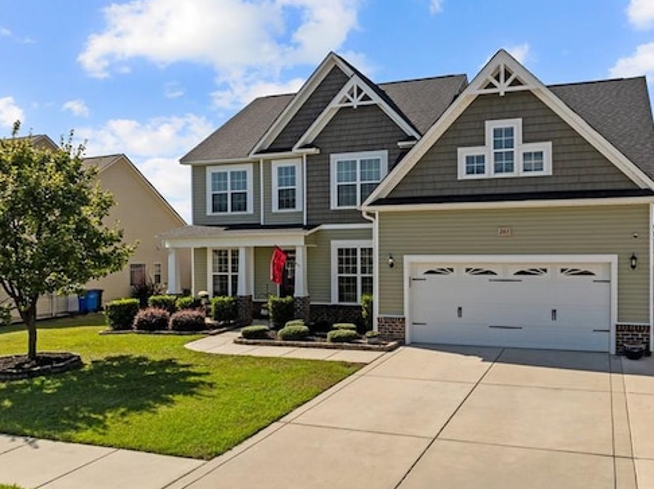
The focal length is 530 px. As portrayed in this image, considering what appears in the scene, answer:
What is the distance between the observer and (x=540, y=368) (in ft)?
34.6

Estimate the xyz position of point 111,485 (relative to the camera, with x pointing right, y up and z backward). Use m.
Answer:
(-2.26, -2.54, -5.70)

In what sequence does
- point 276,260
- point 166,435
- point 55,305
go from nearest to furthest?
point 166,435 → point 276,260 → point 55,305

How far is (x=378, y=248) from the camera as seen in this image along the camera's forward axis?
562 inches

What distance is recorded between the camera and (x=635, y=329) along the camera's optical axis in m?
11.6

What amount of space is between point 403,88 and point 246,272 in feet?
31.7

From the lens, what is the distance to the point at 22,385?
10355mm

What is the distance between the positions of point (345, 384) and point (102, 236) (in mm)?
6732

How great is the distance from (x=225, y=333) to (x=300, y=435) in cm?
981

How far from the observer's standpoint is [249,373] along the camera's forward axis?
10663mm

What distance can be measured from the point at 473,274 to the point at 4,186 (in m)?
10.6

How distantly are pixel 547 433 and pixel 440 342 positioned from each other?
6.77 meters

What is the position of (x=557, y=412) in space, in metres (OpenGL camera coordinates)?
(3.45, -2.52, -7.63)

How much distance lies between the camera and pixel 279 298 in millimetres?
16898

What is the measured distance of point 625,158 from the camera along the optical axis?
38.6 ft

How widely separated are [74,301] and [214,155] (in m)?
9.60

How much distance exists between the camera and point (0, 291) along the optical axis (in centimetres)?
2166

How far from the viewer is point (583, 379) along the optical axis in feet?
31.5

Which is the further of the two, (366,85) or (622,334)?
(366,85)

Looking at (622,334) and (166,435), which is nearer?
(166,435)

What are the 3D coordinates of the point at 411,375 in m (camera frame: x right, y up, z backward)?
(1.67, -2.58, -10.33)

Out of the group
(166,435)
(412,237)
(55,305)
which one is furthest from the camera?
(55,305)
